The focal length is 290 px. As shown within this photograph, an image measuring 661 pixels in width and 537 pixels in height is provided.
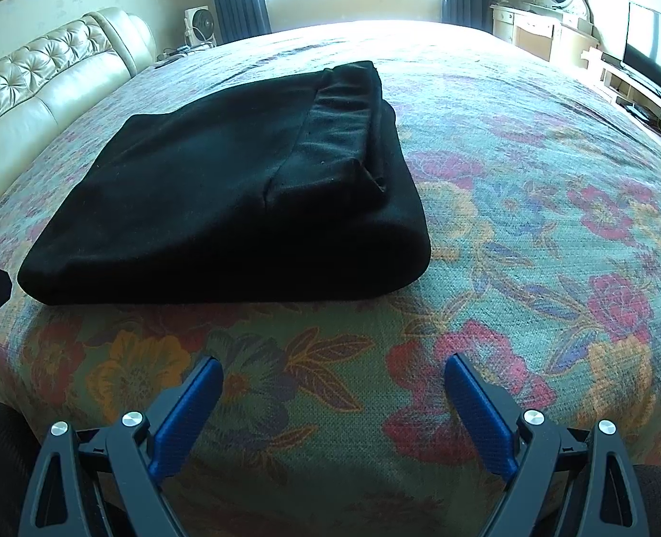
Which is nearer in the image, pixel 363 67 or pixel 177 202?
pixel 177 202

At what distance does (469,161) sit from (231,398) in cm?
23.0

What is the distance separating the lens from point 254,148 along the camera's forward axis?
0.528 ft

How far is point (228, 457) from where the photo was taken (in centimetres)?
9.8

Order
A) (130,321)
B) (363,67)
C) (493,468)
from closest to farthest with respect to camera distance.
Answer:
(493,468), (130,321), (363,67)

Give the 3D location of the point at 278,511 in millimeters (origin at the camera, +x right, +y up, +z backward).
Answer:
(-21, -93, -83)

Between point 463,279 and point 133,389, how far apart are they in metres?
0.184

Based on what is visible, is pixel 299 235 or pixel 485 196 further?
pixel 485 196

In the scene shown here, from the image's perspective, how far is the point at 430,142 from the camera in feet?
0.749

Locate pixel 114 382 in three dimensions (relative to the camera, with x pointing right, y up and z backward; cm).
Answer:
(-12.3, -6.3, -12.4)

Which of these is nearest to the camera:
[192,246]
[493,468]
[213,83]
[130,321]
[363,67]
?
[493,468]

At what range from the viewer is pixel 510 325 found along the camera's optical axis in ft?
0.394

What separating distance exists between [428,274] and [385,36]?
78.9 cm

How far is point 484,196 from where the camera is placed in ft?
0.588

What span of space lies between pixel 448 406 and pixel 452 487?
0.034m

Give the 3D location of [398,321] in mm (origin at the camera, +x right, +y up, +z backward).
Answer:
(31, -24, -130)

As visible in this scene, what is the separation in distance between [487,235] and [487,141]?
0.424 feet

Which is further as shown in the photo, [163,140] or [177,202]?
[163,140]

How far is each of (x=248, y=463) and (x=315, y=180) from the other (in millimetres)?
118

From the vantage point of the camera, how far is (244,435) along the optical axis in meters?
0.104

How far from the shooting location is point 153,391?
11.9 cm

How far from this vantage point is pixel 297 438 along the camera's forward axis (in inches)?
4.00

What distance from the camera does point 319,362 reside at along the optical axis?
0.122 metres
